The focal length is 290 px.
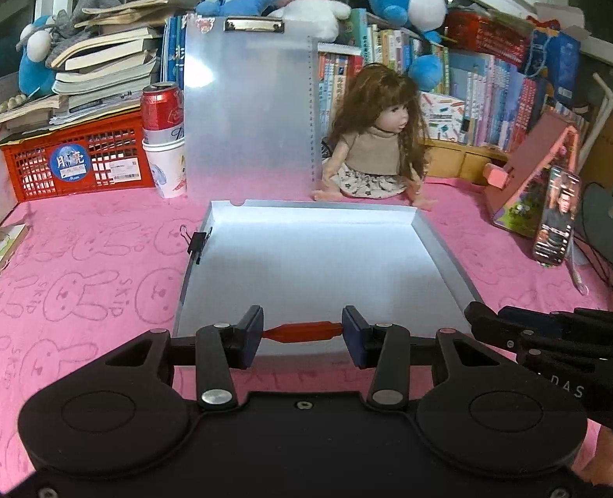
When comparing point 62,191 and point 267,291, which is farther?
point 62,191

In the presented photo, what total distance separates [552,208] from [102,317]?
2.170 feet

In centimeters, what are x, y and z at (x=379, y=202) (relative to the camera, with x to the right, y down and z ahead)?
(12.5, -8.0, 48.4)

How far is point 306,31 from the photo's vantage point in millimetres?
396

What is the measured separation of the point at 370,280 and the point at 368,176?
232mm

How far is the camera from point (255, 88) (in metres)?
0.416

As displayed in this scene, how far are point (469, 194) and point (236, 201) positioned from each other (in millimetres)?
489

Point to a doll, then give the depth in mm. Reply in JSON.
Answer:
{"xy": [378, 153], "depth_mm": 462}

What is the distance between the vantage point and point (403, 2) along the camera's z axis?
387 mm

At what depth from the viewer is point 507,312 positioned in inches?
6.81

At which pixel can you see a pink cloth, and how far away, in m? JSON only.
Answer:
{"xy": [91, 270], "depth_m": 0.293}

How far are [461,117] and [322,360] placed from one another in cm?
57.4

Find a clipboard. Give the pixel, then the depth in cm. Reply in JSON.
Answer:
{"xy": [251, 114], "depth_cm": 42.7}

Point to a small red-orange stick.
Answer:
(304, 332)

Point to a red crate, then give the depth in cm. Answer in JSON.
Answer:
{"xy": [76, 160], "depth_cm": 40.2}

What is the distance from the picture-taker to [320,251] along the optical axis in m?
0.359

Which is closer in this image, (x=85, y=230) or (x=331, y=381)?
(x=331, y=381)

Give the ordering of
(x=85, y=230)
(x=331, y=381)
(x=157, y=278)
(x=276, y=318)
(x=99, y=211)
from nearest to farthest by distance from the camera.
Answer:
(x=331, y=381), (x=276, y=318), (x=157, y=278), (x=85, y=230), (x=99, y=211)

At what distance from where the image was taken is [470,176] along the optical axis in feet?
1.924

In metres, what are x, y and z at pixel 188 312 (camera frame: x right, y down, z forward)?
(-0.109, 0.060, 0.250)

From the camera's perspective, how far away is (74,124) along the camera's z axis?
346mm

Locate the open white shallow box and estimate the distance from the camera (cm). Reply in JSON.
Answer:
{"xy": [444, 252], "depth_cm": 34.5}

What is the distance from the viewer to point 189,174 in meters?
0.413
